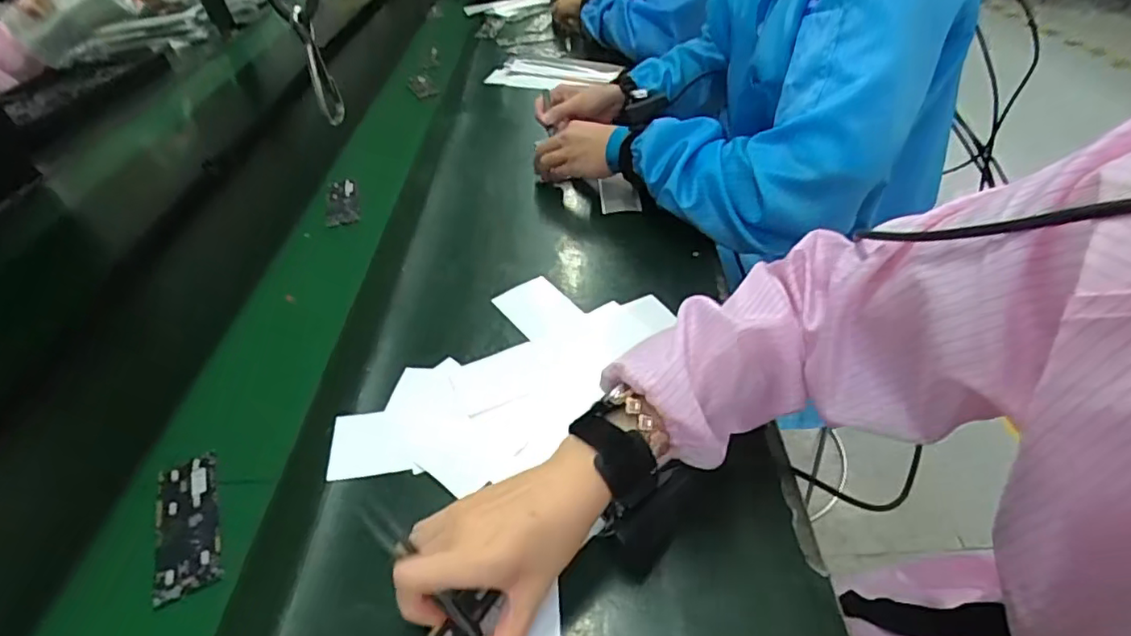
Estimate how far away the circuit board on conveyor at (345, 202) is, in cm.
80.2
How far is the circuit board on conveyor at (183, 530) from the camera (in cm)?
44.7
